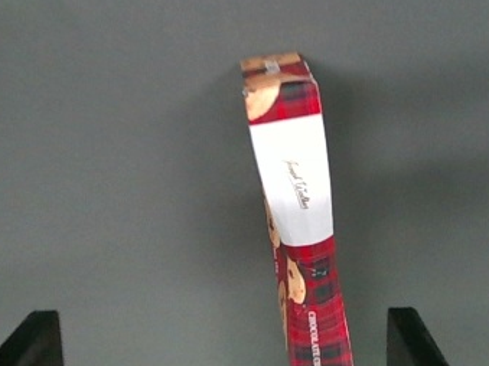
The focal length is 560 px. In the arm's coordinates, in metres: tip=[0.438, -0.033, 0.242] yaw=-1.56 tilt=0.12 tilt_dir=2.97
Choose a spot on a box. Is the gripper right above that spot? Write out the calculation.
Box: at (300, 239)
Going straight down, the gripper lands at: (248, 109)
Offset right in the image ≈ 0.030 m
Offset up in the image ≈ -0.047 m
Image right, in the arm's axes = (cos(yaw), sin(yaw)) = (cos(-1.56), sin(-1.56)) = (0.011, -1.000)
Image up, in the arm's axes = (-sin(yaw), cos(yaw)) = (1.000, 0.011)
Move = offset right × image right + offset up × image up = 0.030 × (0.011, -1.000) + (-0.047) × (1.000, 0.011) = (-0.047, -0.031) m
Target = tip + move = (0.438, -0.033) + (-0.047, -0.031) = (0.391, -0.064) m
Length of the move = √((-0.047)² + (-0.031)²) = 0.056 m
Lined up (within 0.02 m)? 0.056 ≥ 0.02, so no
